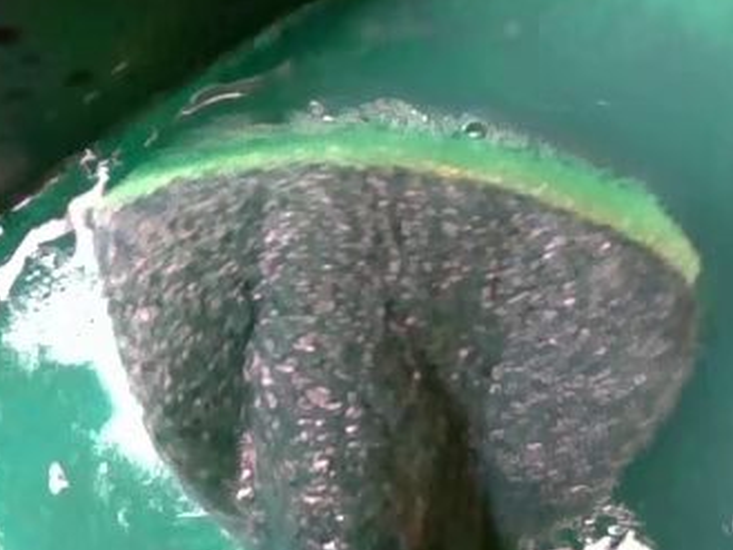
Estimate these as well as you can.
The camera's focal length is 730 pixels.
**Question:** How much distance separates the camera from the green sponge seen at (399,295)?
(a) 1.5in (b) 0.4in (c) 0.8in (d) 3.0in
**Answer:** d

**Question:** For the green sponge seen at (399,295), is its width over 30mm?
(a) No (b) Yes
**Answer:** b

